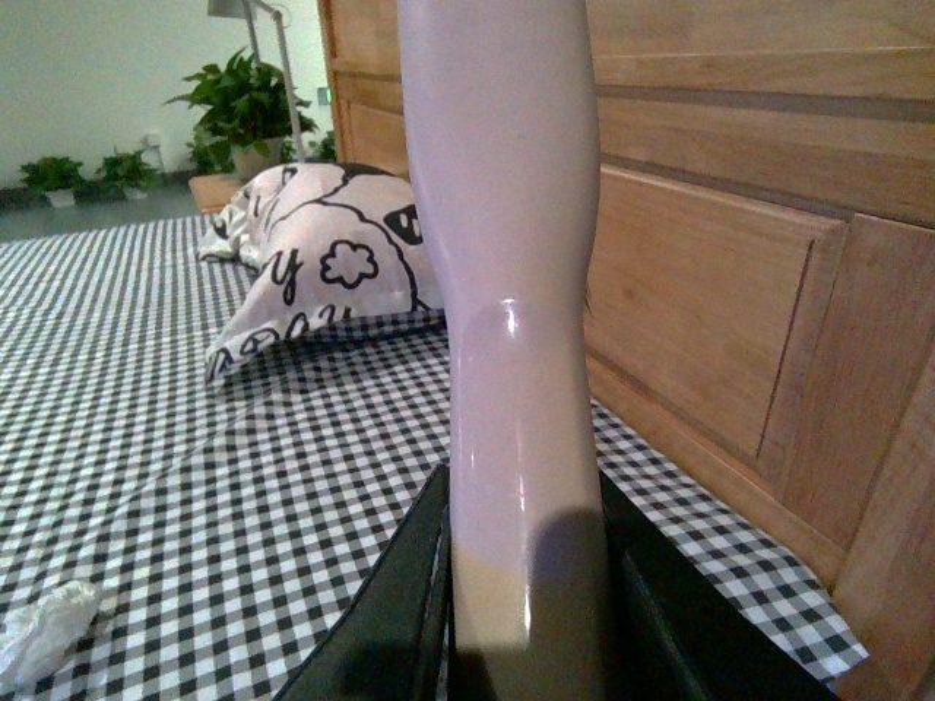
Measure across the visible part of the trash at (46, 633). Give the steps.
Physical size ≈ 5.0 cm
Endpoints: (19, 609), (71, 655)
Size in pixels = sqrt((71 - 19)^2 + (655 - 609)^2) = 69 px
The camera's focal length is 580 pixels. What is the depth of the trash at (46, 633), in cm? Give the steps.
Distance from the camera = focal length * physical size / size in pixels = 580 * 5.0 / 69 = 42.0 cm
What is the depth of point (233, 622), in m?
0.410
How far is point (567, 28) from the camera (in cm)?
10.6
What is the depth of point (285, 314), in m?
0.674
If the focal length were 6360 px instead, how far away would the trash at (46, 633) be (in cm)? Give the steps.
Distance from the camera = focal length * physical size / size in pixels = 6360 * 5.0 / 69 = 460.9 cm
